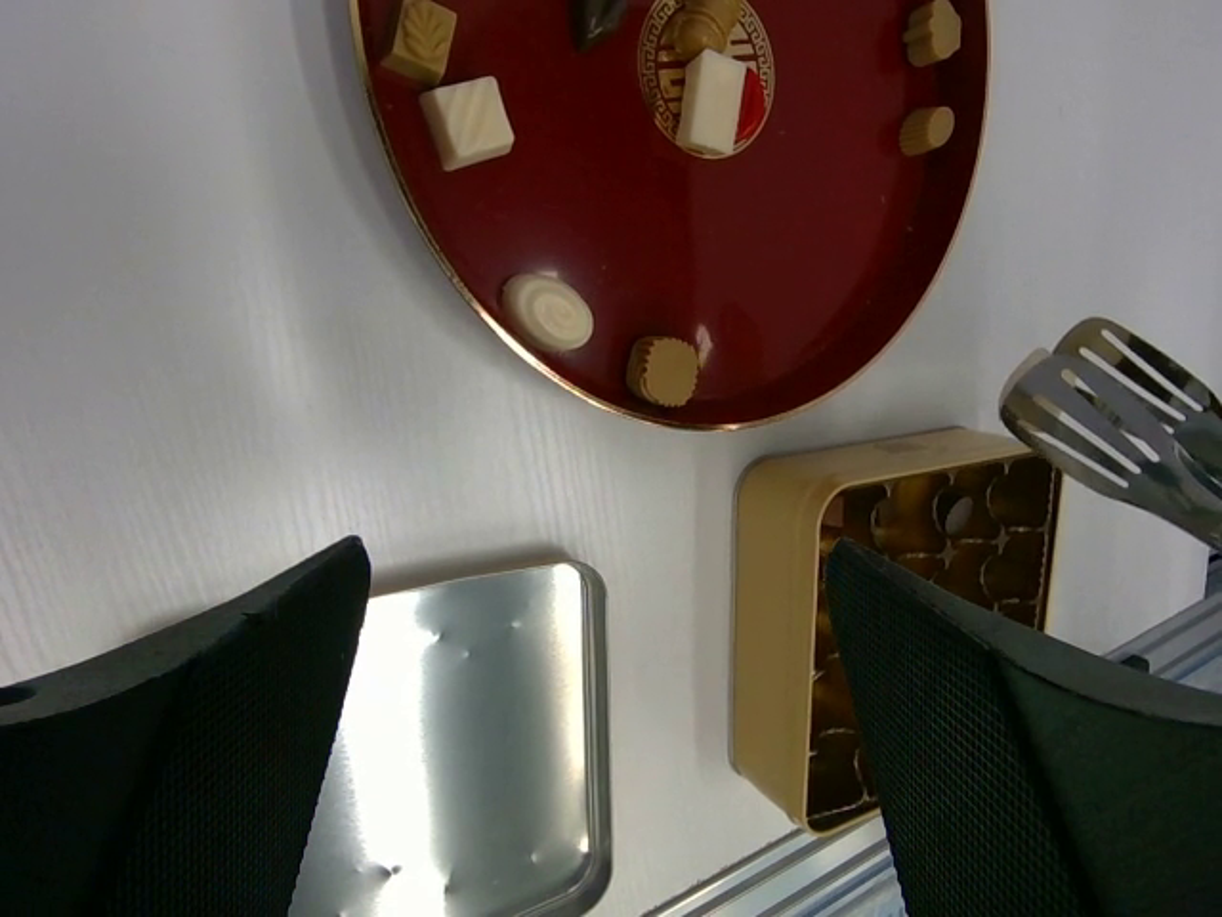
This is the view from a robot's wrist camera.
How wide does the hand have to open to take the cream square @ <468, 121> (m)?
0.028
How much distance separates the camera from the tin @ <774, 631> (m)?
0.356
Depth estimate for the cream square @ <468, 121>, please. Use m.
0.259
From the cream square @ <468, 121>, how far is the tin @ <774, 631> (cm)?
25.5
